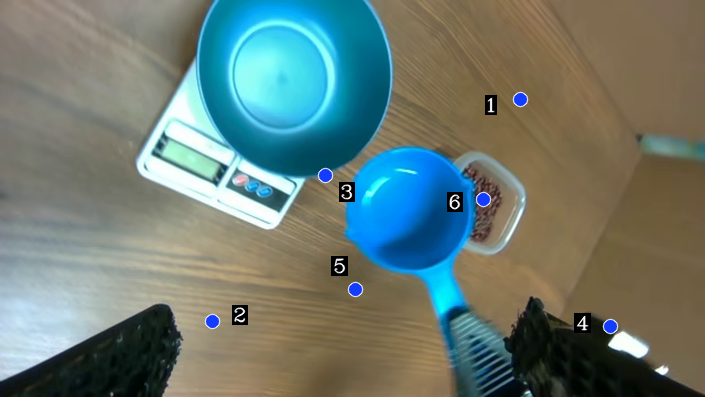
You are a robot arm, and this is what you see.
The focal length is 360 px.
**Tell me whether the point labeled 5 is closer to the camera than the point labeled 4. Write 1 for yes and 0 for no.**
0

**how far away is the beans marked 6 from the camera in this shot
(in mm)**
523 millimeters

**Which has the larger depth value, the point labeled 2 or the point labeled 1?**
the point labeled 1

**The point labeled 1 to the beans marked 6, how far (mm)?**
185 millimeters

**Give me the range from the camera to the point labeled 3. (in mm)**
437 millimeters

